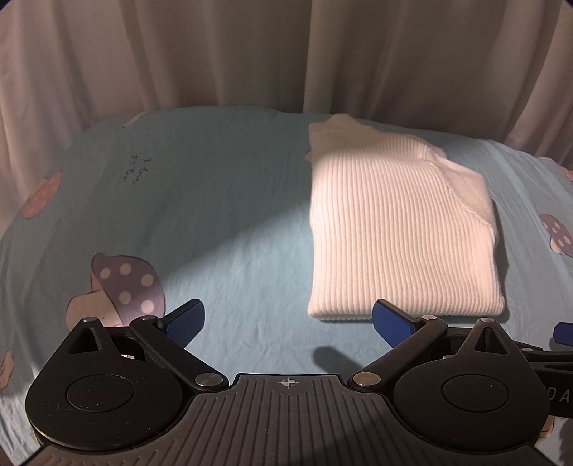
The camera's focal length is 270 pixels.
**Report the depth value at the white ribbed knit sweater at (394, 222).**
22.3 centimeters

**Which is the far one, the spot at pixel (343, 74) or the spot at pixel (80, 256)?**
The spot at pixel (343, 74)

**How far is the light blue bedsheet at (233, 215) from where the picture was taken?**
29.9 centimeters

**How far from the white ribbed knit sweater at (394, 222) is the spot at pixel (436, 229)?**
4.0 centimeters

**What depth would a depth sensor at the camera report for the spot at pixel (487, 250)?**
18.7 centimeters

